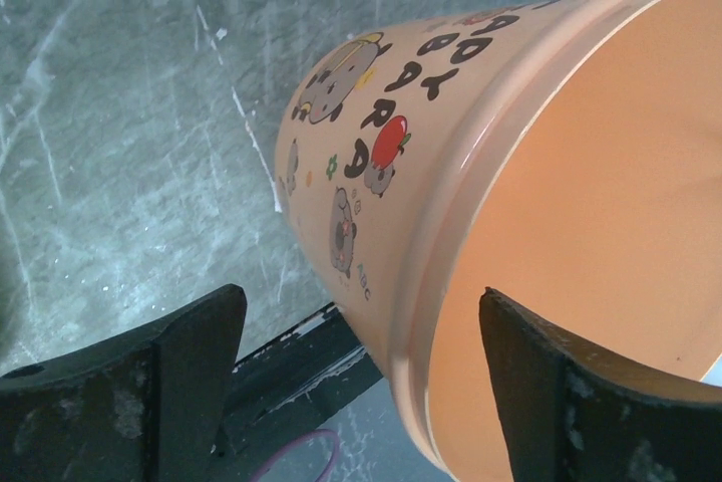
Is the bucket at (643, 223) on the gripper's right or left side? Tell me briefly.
For the bucket, it's right.
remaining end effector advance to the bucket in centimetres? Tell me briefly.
Estimated 9.9 cm.
